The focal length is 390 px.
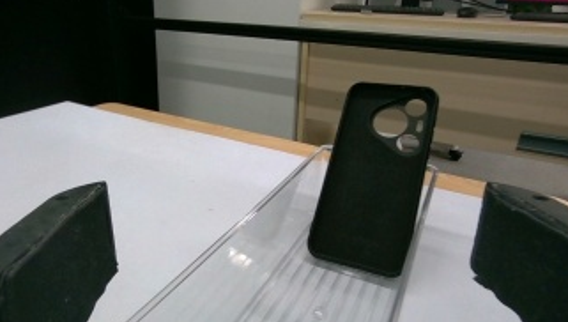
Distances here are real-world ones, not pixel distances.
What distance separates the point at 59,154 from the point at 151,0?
3.886 ft

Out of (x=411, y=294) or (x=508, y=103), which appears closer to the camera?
(x=411, y=294)

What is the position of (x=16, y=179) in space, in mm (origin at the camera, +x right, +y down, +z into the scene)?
(-302, 21, 412)

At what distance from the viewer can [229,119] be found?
5.931 ft

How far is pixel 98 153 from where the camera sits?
0.492 metres

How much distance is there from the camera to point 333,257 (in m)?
0.302

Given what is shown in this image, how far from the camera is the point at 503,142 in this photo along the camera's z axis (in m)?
1.365

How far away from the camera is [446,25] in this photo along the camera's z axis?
4.209 feet

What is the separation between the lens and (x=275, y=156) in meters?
0.506

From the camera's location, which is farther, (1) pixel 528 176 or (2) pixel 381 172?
(1) pixel 528 176

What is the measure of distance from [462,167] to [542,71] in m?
0.891

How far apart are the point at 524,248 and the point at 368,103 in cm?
28.5

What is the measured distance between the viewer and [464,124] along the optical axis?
140.3 cm

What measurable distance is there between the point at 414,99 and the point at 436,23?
1.100 meters

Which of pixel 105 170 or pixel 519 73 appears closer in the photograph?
pixel 105 170

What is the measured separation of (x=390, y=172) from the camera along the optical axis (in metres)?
0.324

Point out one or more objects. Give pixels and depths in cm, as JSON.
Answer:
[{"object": "case", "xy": [372, 190], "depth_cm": 32.1}, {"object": "tray", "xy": [273, 312], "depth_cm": 25.5}]

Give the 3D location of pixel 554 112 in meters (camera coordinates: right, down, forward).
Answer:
(0.847, -0.151, 1.265)
